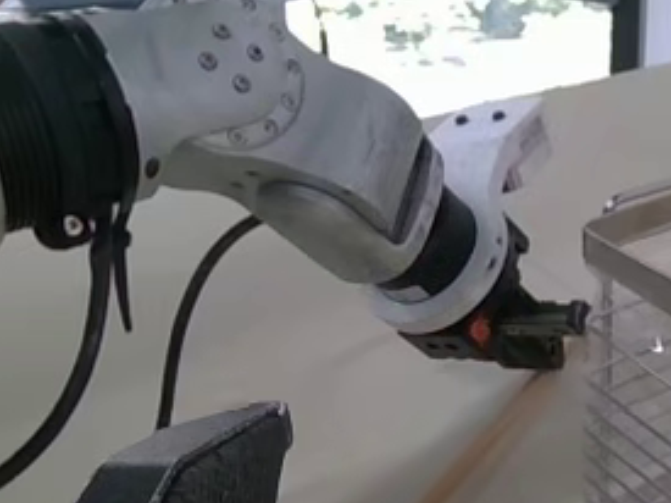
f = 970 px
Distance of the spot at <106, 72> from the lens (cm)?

29.0 cm

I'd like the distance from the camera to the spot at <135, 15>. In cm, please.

30.2 cm

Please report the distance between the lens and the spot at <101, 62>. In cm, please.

29.0 cm

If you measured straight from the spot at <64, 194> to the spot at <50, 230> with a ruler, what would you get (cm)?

1.5 cm

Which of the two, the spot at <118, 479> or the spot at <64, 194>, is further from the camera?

The spot at <64, 194>

